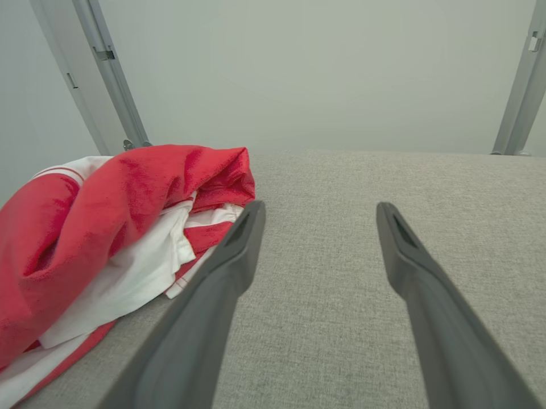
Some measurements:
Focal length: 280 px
Estimate how far from the lens the garment at (88, 250) is. Answer in a sentence.
=> The depth is 0.171m.
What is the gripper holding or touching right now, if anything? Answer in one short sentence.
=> The gripper does not appear to be holding anything.
Please estimate how far the garment at (88, 250) lies from the point at (467, 65). Tell me briefly.
=> Estimated: 0.699m.
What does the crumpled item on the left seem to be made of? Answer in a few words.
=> Soft fabric
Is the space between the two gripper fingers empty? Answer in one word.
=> Yes
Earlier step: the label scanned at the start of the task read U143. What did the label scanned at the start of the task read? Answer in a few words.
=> U143
In terms of distance from the camera, by what margin does the point at (467, 65) exceed the point at (40, 320)? Tell me briefly.
=> Close to 0.353m.
How far off is the point at (42, 370) from whoever took this picture? Answer in a sentence.
=> Its depth is about 0.190m.
